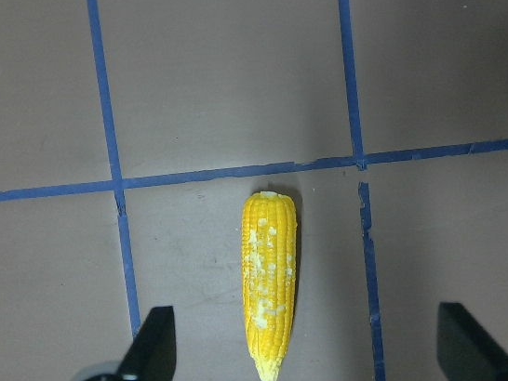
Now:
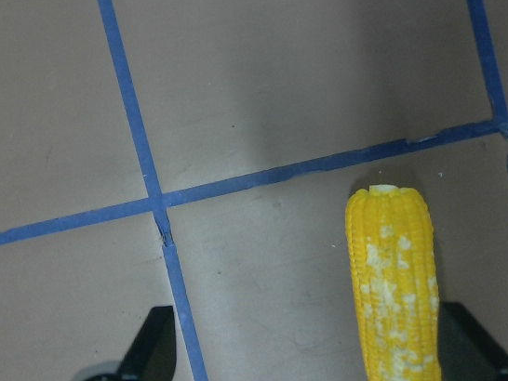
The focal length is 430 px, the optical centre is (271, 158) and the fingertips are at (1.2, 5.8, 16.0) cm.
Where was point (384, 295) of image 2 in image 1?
[256, 264]
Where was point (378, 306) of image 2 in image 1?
[252, 270]
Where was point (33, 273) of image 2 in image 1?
[23, 224]
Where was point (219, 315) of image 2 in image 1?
[152, 268]
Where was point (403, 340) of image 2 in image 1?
[265, 294]
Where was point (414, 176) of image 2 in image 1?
[296, 188]
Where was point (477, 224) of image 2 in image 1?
[334, 226]
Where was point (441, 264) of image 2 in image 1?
[306, 249]
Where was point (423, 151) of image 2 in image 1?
[304, 171]
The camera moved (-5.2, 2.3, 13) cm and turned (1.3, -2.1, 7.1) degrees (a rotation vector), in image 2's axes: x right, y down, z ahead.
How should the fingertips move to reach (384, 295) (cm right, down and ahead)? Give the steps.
Same point in image 1: (256, 264)
Lens distortion: small
Without the rotation = (256, 264) rotated by (-1.3, 2.1, -7.1) degrees = (286, 274)
Parallax in x = 286 - 384 = -98 px
Pixels from centre = 286 - 271 = 15 px
Depth = (focal length · move right - pixels from centre · move ahead) / parallax = (430 · (-5.2) - 15 · 13) / (-98) = (-2236 - 195) / (-98) = -2431 / (-98) = 24.8 cm
Right of the camera = (x - centre x) · depth / focal length = (384 - 271) · 24.8 / 430 = 6.5 cm
Down from the camera = (y - centre y) · depth / focal length = (295 - 158) · 24.8 / 430 = 7.9 cm
From the fingertips = (right, down, depth) - fingertips = (6.5, 7.9, 24.8) - (1.2, 5.8, 16.0) = (5.3, 2.1, 8.8) cm
Between the fingers? no
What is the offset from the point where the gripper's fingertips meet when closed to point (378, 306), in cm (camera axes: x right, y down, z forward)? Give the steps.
Same point in image 1: (252, 270)
Lens distortion: small
Without the rotation = (252, 270) rotated by (-1.3, 2.1, -7.1) degrees = (282, 281)
Parallax in x = 282 - 378 = -96 px
Pixels from centre = 282 - 271 = 11 px
Depth = (focal length · move right - pixels from centre · move ahead) / parallax = (430 · (-5.2) - 11 · 13) / (-96) = (-2236 - 143) / (-96) = -2379 / (-96) = 24.8 cm
Right of the camera = (x - centre x) · depth / focal length = (378 - 271) · 24.8 / 430 = 6.2 cm
Down from the camera = (y - centre y) · depth / focal length = (306 - 158) · 24.8 / 430 = 8.5 cm
From the fingertips = (right, down, depth) - fingertips = (6.2, 8.5, 24.8) - (1.2, 5.8, 16.0) = (5.0, 2.7, 8.8) cm
Between the fingers? no
